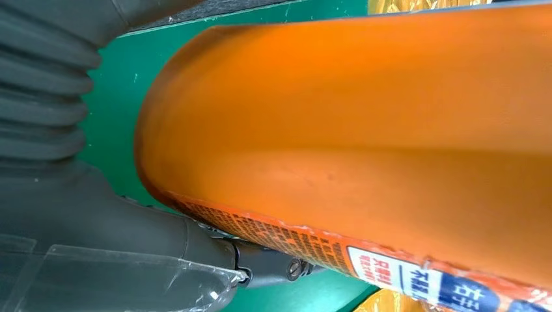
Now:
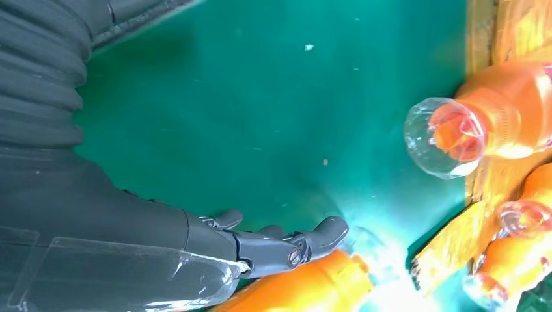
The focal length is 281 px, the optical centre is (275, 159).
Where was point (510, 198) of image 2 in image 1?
hidden
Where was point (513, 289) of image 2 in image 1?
out of view
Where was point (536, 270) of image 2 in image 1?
out of view
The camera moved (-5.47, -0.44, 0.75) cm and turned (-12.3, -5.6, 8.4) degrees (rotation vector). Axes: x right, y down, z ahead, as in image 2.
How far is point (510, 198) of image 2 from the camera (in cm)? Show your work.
In image 1: hidden, so can't triangulate
Estimated depth ≈ 42.7 cm
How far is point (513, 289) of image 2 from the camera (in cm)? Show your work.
In image 1: out of view, so can't triangulate
Estimated depth ≈ 43.5 cm
